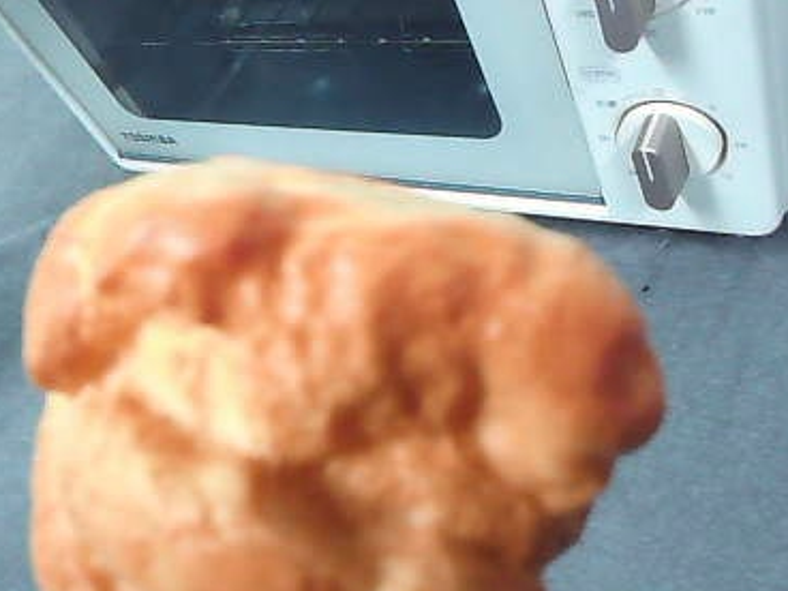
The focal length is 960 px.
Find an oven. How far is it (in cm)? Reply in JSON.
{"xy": [433, 20], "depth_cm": 35.1}
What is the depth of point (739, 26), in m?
0.289
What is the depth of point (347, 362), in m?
0.070
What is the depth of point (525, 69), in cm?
34.7
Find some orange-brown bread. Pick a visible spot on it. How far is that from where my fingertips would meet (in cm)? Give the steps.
Where the fingertips would meet: pixel (286, 569), depth ~ 12.3 cm
Orange-brown bread: pixel (328, 448), depth ~ 7.1 cm
Ahead = object depth - fingertip depth = 7.1 - 12.3 = -5.2 cm
Right of the fingertips ~ 0.3 cm
Down from the fingertips ~ -2.1 cm
Distance = sqrt(ahead**2 + right**2 + down**2) = sqrt((-5.2)**2 + 0.3**2 + (-2.1)**2) = 5.6 cm
